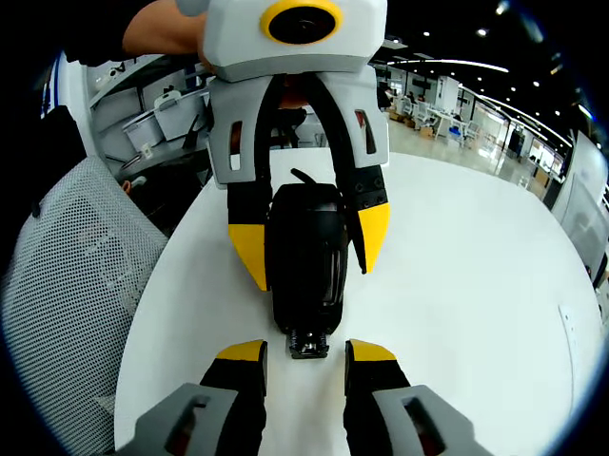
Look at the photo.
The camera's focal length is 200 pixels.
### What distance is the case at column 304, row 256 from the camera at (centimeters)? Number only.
10.3

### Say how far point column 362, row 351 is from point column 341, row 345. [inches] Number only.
2.2

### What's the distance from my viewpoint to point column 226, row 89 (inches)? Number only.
3.2

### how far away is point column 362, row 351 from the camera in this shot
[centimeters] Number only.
8.6

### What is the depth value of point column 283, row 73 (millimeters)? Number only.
82

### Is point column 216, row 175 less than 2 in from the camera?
No.

